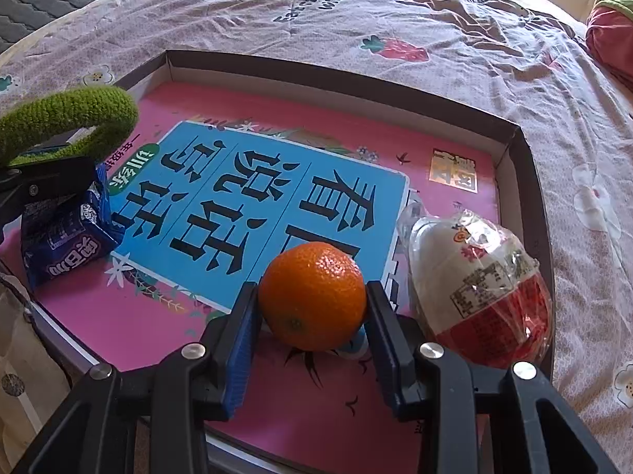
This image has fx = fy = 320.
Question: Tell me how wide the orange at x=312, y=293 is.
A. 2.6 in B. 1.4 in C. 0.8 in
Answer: B.

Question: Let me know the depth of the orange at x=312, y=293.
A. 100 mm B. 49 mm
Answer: A.

